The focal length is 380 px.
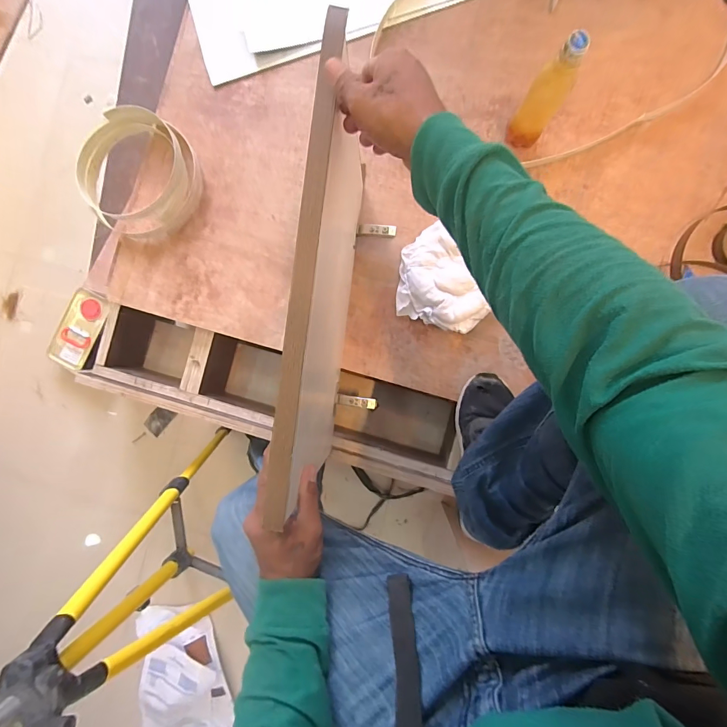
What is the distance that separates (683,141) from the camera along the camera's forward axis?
67.3 cm

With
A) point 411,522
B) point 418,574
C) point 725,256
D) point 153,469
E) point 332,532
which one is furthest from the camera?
point 153,469

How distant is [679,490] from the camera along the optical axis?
0.17 m

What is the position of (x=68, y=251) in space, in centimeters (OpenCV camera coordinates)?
(-85.6, -32.5, 111.2)

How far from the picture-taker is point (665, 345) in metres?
0.21

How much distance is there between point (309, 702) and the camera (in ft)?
1.15

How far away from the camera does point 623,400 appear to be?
0.22 meters

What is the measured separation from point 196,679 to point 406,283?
113.5 cm

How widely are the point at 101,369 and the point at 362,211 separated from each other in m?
0.60

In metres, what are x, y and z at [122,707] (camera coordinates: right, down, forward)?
(-0.720, 1.031, 1.148)

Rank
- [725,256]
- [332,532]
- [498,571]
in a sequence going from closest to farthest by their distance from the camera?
1. [498,571]
2. [332,532]
3. [725,256]

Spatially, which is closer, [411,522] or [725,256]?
[725,256]

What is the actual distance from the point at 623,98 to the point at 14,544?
2.00 m

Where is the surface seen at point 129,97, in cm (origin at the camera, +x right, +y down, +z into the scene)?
(-65.4, -74.3, 107.1)

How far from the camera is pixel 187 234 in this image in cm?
73.3

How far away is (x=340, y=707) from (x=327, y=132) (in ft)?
1.88

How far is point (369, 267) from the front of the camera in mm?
722

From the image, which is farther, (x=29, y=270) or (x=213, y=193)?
(x=29, y=270)

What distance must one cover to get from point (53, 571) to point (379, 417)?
1342 mm

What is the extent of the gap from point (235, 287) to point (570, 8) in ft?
2.57

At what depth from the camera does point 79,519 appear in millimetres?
1349

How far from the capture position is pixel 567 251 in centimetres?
25.0
